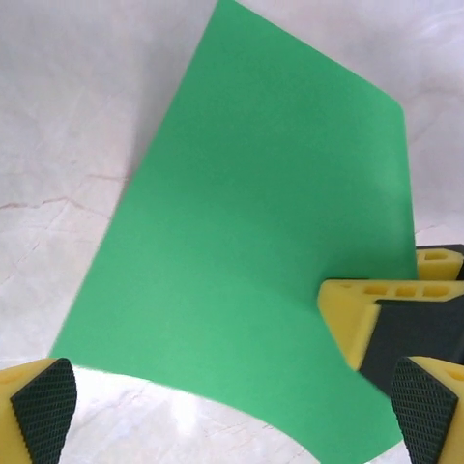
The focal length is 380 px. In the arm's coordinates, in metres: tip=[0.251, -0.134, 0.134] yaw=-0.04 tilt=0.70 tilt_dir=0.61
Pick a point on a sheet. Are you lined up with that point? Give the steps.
Sheet: at (254, 222)
Spot straight below the gripper: (100, 293)
Offset right in the picture ≈ 0.068 m
Offset up in the picture ≈ 0.036 m
Picture right, in the arm's axes = (cos(yaw), sin(yaw)) = (cos(-0.04), sin(-0.04)) = (0.999, -0.040)
Picture up, in the arm's axes = (-sin(yaw), cos(yaw)) = (0.040, 0.999)
Move = offset right * picture right + offset up * picture up = 0.068 * (0.999, -0.040) + 0.036 * (0.040, 0.999) = (0.069, 0.033) m
New position = tip + move = (0.251, -0.134) + (0.069, 0.033) = (0.320, -0.101) m
Distance to move = sqrt(0.069^2 + 0.033^2) = 0.076 m
Lined up (within 0.02 m)? 0.076 >= 0.02, so no
